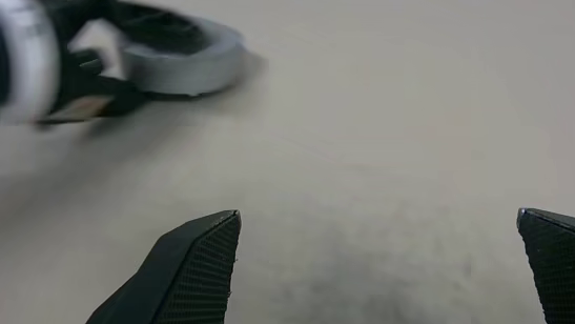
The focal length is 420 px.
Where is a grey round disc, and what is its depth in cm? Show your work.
Location: (208, 71)
Edge pixels: (123, 70), (244, 47)
Span in pixels = sqrt((244 - 123)^2 + (70 - 47)^2) = 123 px
True span: about 8.2 cm
Distance = focal length * true span / span in pixels = 420 * 8.2 / 123 = 28.0 cm
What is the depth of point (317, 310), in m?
0.17
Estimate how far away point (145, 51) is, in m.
0.27
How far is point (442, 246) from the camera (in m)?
0.19
